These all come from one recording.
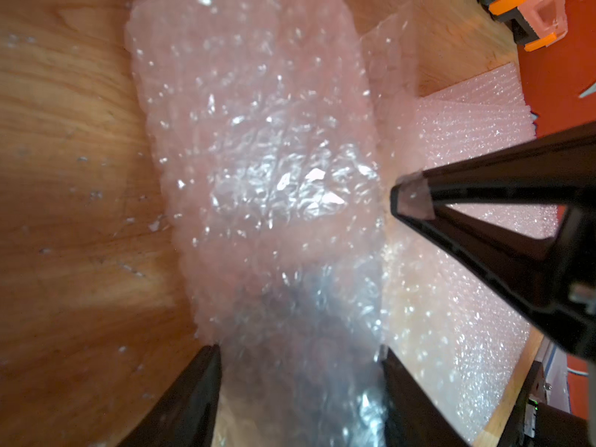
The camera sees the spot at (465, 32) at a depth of 29.3 centimetres.
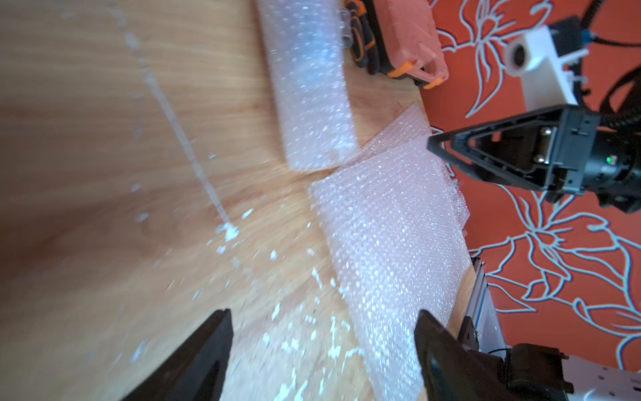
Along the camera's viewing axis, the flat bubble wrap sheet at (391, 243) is 33.2 centimetres out.
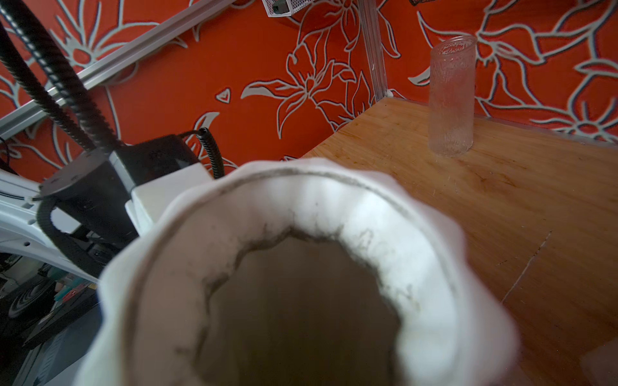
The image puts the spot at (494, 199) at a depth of 38.0 centimetres.
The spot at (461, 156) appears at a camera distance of 47.2 centimetres.
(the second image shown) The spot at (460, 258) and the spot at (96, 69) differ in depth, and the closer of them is the spot at (96, 69).
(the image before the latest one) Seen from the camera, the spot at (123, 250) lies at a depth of 13.4 centimetres.
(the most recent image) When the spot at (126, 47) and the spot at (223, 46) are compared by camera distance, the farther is the spot at (223, 46).
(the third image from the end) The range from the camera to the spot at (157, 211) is 9.6 centimetres.
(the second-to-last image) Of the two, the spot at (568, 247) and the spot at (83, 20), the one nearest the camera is the spot at (83, 20).
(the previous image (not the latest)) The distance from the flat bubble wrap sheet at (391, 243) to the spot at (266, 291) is 20.6 centimetres.
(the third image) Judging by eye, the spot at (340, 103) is 76.1 centimetres from the camera.
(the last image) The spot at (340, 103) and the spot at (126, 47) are 58.8 centimetres apart.
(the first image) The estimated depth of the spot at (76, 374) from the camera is 8.2 centimetres.
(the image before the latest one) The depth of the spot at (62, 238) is 11.9 centimetres.
